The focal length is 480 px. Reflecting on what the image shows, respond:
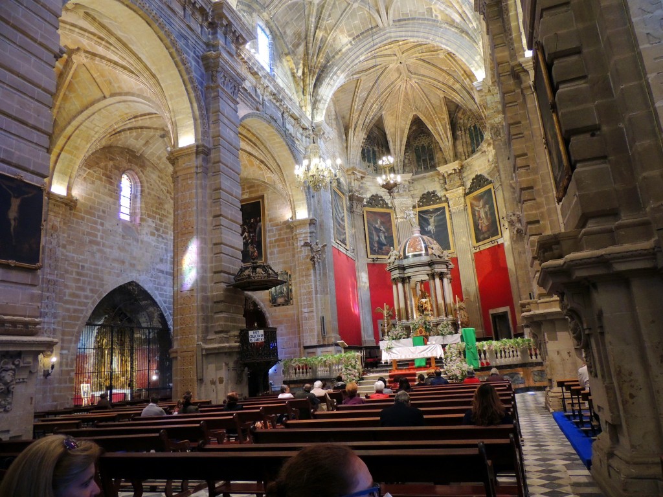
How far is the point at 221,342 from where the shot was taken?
34.9ft

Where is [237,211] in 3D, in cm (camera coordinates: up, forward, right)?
(94, 1222, -240)

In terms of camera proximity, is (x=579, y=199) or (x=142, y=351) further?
(x=142, y=351)

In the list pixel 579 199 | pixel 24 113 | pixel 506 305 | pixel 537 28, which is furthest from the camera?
pixel 506 305

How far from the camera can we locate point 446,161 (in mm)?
26188

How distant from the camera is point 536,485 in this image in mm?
4371

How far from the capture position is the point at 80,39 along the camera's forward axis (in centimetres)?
1238

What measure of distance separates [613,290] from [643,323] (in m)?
0.31

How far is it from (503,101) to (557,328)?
14.1ft

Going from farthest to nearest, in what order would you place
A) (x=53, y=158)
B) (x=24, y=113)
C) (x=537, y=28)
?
(x=53, y=158) → (x=24, y=113) → (x=537, y=28)

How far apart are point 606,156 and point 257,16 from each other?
15.5m

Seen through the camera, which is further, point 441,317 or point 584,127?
point 441,317

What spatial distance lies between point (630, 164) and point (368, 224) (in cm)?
2152

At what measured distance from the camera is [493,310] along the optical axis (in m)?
22.5

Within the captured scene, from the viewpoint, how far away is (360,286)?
23.8m

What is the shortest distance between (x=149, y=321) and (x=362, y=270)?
10.5 m

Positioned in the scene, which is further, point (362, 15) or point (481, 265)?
point (481, 265)

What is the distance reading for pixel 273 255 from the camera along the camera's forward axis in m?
20.2

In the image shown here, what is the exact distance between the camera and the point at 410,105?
26.2 metres

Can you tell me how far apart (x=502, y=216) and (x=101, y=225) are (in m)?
16.9

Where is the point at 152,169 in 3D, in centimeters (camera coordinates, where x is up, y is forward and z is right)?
(319, 1914, -721)

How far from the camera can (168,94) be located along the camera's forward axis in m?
11.7

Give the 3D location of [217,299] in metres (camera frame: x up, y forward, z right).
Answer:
(-1.17, 10.92, -2.63)
